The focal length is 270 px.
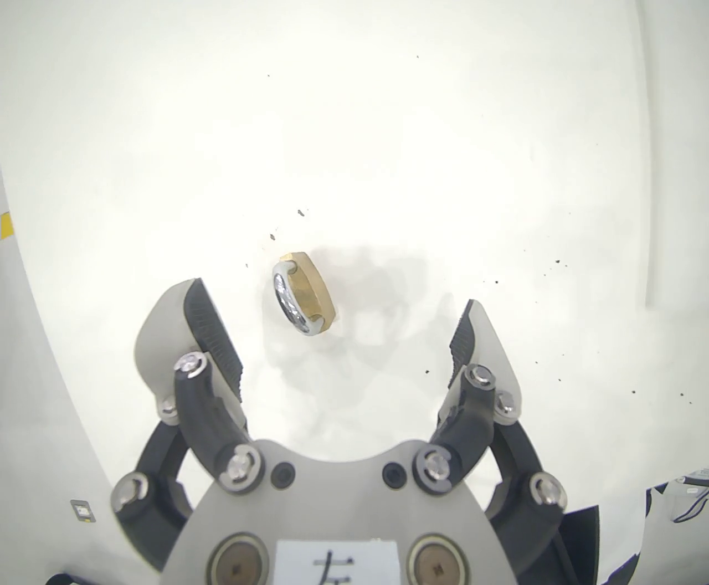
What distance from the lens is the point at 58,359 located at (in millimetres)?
204

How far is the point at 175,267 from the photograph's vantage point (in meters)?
0.180

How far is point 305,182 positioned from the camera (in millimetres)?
162

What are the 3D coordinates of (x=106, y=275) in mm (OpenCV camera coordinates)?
(-175, -12, 186)

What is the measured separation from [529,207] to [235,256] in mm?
184

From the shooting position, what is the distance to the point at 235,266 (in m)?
0.175

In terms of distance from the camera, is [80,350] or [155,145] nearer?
[155,145]

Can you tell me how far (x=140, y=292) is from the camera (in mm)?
186

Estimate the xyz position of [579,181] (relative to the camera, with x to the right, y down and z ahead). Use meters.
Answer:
(0.137, -0.065, 0.145)

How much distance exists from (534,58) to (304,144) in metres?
0.140

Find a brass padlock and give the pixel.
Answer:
(311,295)

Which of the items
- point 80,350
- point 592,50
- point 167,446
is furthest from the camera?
point 80,350

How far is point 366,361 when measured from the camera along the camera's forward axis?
6.98 inches

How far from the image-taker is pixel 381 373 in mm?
178

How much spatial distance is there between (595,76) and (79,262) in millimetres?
361

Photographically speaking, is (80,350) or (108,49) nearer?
(108,49)

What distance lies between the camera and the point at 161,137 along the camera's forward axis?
165mm

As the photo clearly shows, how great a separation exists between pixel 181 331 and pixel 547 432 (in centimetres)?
22.7
